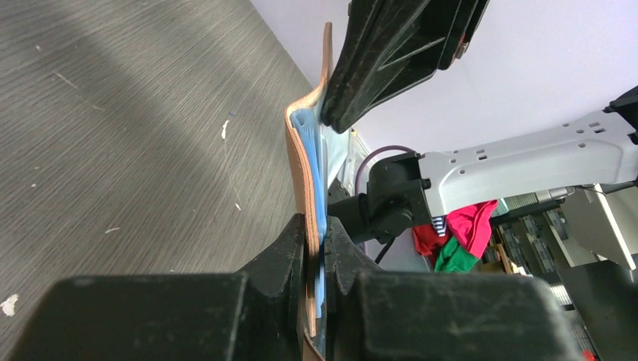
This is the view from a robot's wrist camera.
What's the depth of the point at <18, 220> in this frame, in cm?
approximately 18.0 centimetres
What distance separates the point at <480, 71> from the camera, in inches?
approximately 23.0 inches
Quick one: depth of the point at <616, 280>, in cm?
approximately 361.8 centimetres
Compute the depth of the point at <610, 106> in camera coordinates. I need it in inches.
approximately 12.6 inches
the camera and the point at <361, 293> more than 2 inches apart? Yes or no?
no
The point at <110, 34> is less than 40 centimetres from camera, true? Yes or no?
yes
